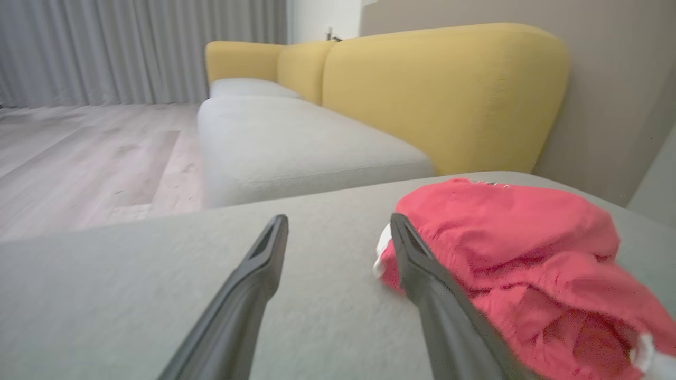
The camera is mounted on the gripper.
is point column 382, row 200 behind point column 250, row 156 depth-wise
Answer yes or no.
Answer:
no
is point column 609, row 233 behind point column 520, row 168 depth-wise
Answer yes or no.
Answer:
no
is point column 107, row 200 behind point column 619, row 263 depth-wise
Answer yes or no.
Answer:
yes
